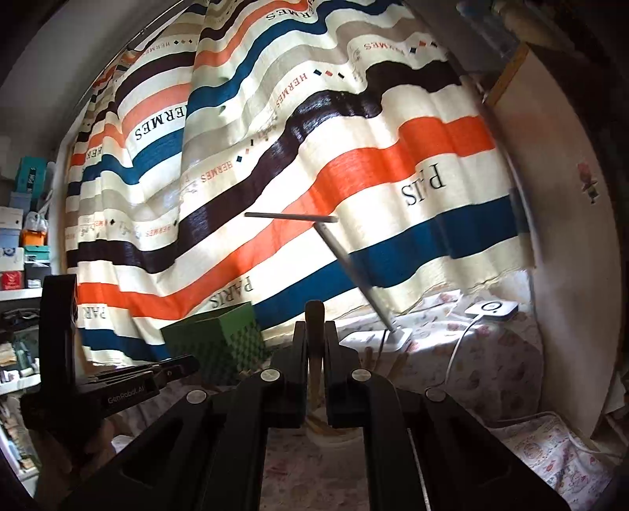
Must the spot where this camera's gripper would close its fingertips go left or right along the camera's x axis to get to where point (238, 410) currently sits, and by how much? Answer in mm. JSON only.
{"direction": "left", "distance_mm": 24}

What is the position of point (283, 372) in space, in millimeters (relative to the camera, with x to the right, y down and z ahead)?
(-12, 40, 84)

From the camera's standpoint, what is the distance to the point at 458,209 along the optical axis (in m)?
0.271

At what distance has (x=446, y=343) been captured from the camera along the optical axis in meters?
0.324

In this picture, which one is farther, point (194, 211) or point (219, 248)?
point (219, 248)

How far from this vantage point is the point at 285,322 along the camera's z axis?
0.512 metres

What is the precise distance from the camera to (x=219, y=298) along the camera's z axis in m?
0.556

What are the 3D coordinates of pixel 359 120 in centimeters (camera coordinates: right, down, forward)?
(7.5, -24.2, 34.6)

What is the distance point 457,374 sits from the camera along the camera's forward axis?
31.7 cm

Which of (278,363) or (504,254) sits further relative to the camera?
(504,254)

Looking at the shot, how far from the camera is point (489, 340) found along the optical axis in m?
0.295

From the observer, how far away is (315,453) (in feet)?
1.075

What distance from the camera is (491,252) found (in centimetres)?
27.4

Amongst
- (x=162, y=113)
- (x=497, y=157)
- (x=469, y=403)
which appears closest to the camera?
(x=497, y=157)

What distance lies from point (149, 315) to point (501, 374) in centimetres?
75.0

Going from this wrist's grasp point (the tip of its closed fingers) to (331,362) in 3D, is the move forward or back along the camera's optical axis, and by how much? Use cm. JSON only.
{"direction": "back", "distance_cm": 4.1}

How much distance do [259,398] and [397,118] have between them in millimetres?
379

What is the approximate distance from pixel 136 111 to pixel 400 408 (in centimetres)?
76.4

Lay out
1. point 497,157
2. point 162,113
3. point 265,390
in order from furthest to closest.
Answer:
point 162,113, point 497,157, point 265,390

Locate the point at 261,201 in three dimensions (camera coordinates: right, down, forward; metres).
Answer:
(-0.117, -0.140, 0.509)

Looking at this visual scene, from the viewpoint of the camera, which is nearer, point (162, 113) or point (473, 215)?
point (473, 215)

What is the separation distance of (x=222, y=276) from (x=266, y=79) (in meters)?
0.456

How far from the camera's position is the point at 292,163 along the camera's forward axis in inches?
17.25

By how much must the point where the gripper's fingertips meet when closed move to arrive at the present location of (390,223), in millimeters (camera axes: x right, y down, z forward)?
(107, -96, 202)

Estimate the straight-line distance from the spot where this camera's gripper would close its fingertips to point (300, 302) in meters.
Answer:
0.373

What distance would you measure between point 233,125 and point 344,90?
11.30 inches

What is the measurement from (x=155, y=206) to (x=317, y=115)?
46.5 cm
